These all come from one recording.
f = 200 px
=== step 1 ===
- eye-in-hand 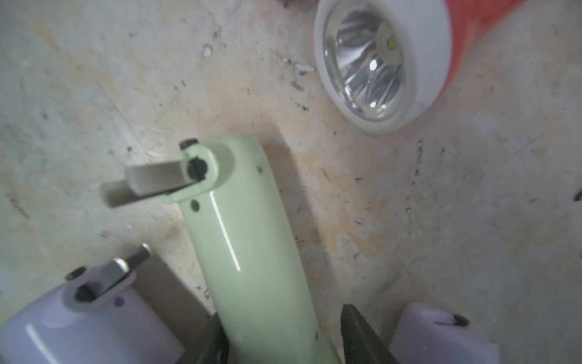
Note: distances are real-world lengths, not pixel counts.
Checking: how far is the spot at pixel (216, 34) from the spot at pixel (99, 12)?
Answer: It comes to 1.8 inches.
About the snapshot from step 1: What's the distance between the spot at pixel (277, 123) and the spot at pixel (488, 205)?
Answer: It's about 4.6 inches.
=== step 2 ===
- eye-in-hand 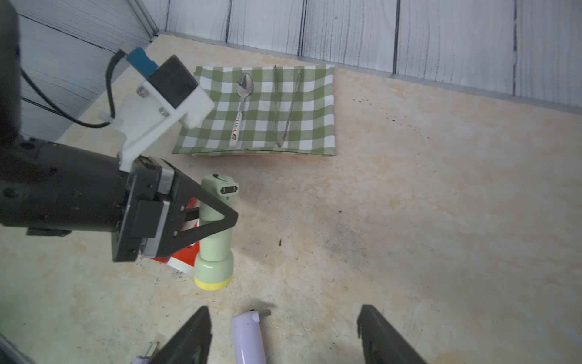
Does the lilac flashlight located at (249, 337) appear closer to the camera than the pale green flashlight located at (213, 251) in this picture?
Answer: no
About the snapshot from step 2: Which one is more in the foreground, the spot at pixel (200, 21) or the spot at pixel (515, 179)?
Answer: Should be the spot at pixel (515, 179).
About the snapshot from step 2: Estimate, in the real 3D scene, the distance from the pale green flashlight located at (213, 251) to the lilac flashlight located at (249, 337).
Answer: 4.6 inches
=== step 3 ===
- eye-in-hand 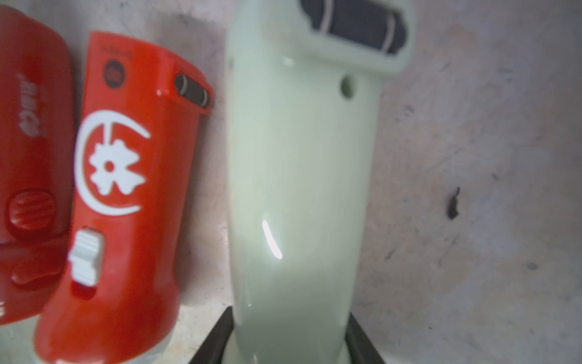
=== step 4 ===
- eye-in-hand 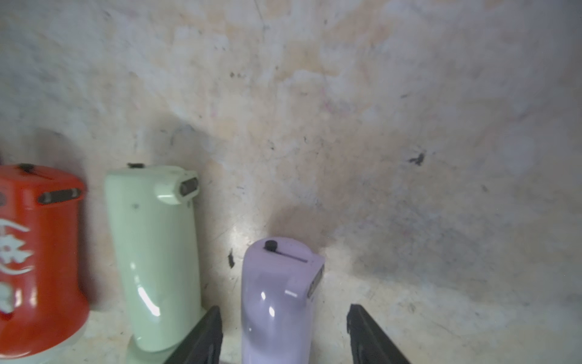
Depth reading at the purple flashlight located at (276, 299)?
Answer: Maybe 3.3 inches.
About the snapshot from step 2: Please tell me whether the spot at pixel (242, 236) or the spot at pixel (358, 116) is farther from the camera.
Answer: That's the spot at pixel (358, 116).
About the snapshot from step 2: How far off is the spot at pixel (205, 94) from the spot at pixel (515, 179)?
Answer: It comes to 18.4 inches.
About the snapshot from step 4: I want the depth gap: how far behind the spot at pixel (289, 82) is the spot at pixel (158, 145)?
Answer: Looks like 0.9 inches.
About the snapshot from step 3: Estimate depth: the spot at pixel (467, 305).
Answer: About 3.2 inches.
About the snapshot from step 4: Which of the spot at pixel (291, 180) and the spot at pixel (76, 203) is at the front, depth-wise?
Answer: The spot at pixel (291, 180) sits closer.
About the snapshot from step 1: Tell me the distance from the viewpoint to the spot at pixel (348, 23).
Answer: Roughly 2.6 inches.
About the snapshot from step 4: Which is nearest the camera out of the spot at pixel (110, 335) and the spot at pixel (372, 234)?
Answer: The spot at pixel (372, 234) is nearer the lens.
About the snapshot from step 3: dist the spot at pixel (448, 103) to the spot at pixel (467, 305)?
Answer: Just about 2.9 inches.
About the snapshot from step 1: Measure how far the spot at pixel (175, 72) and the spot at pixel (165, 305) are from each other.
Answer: Around 3.9 inches.
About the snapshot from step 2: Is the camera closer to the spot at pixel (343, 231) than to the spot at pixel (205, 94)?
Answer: no
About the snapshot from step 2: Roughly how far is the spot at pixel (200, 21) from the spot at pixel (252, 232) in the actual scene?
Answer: Around 21.7 inches, point to point.
